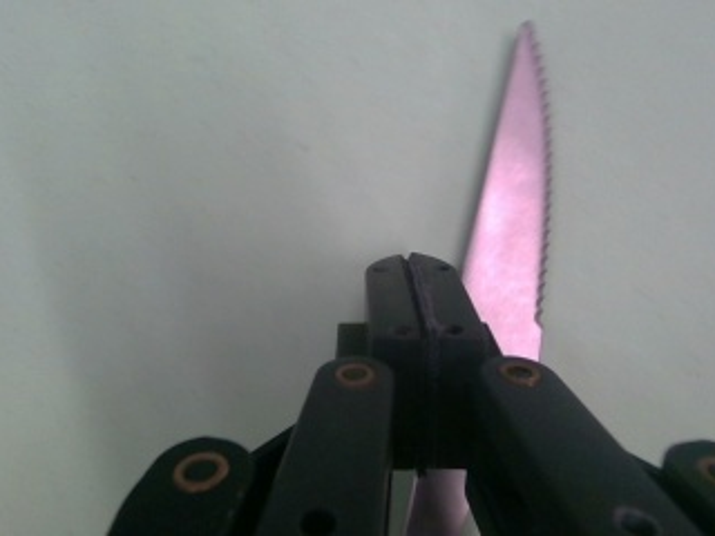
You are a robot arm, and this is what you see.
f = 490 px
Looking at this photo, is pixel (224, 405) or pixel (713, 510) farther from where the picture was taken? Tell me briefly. I'd go with pixel (224, 405).
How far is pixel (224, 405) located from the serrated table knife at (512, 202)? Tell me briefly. My estimate is 8.1 cm.
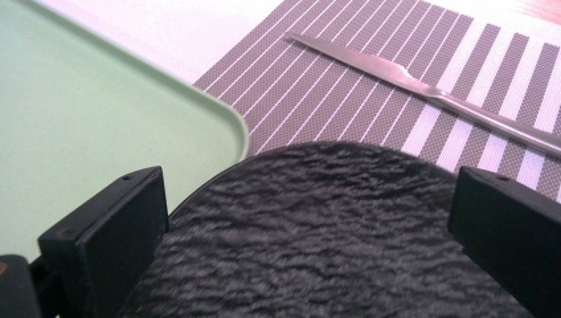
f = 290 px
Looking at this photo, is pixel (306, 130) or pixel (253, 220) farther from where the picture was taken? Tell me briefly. I'd go with pixel (306, 130).
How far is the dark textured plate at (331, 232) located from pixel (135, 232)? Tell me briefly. My estimate is 9.9 cm.
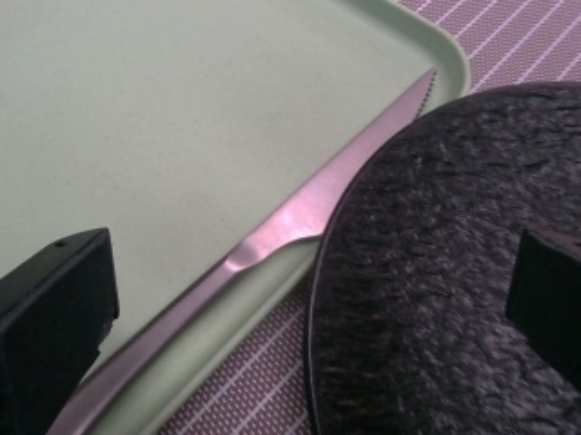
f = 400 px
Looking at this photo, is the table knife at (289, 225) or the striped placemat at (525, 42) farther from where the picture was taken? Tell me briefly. I'd go with the striped placemat.
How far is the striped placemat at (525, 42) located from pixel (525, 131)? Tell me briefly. My estimate is 7.6 cm.
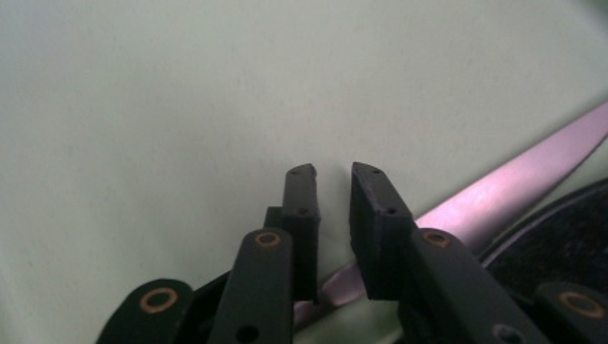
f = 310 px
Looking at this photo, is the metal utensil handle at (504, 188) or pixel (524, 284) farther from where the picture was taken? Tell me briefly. I'd go with the metal utensil handle at (504, 188).
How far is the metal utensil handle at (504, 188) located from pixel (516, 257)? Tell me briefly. My estimate is 3.8 cm.
